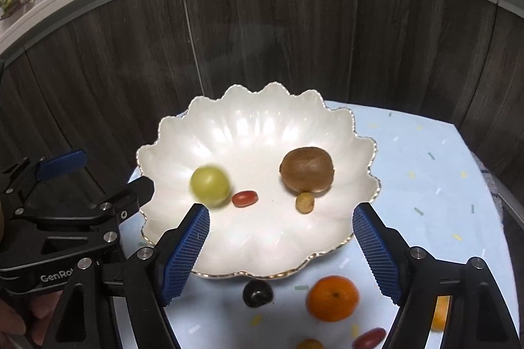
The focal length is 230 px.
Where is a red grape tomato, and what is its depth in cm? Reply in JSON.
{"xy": [244, 199], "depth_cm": 26.2}
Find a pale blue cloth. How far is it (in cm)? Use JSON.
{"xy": [428, 178], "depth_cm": 28.7}
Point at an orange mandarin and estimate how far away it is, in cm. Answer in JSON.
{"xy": [332, 298], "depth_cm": 16.2}
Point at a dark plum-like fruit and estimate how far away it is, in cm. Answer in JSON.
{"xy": [257, 293], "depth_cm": 18.0}
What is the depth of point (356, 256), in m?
0.22
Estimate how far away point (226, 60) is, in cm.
49.9
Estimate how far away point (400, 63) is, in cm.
48.5
